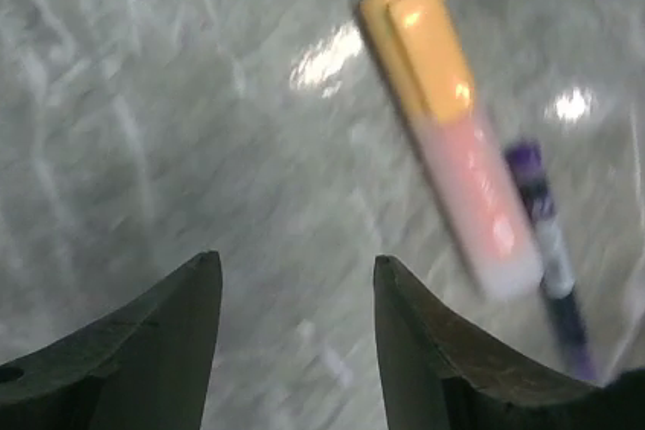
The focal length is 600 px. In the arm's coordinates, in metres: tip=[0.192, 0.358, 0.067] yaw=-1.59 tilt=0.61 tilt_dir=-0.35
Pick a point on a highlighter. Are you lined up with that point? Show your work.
Highlighter: at (450, 136)
Going straight down, the gripper lands at: (265, 203)
Offset right in the picture ≈ 0.058 m
Offset up in the picture ≈ 0.023 m
Picture right, in the arm's axes = (cos(yaw), sin(yaw)) = (cos(-1.59), sin(-1.59)) = (-0.019, -1.000)
Picture up, in the arm's axes = (-sin(yaw), cos(yaw)) = (1.000, -0.019)
Move = offset right · picture right + offset up · picture up = 0.058 · (-0.019, -1.000) + 0.023 · (1.000, -0.019) = (0.022, -0.058) m
New position = tip + move = (0.192, 0.358) + (0.022, -0.058) = (0.214, 0.300) m
Distance to move = √(0.022² + (-0.058)²) = 0.062 m
Lined up (within 0.02 m)? 0.062 ≥ 0.02, so no
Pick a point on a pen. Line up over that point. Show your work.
Pen: at (548, 259)
Going straight down, the gripper lands at: (265, 203)
Offset right in the picture ≈ 0.103 m
Offset up in the picture ≈ -0.027 m
Picture right, in the arm's axes = (cos(yaw), sin(yaw)) = (cos(-1.59), sin(-1.59)) = (-0.019, -1.000)
Picture up, in the arm's axes = (-sin(yaw), cos(yaw)) = (1.000, -0.019)
Move = offset right · picture right + offset up · picture up = 0.103 · (-0.019, -1.000) + (-0.027) · (1.000, -0.019) = (-0.029, -0.102) m
New position = tip + move = (0.192, 0.358) + (-0.029, -0.102) = (0.163, 0.256) m
Distance to move = √((-0.029)² + (-0.102)²) = 0.106 m
Lined up to begin with (within 0.02 m)? 0.106 ≥ 0.02, so no
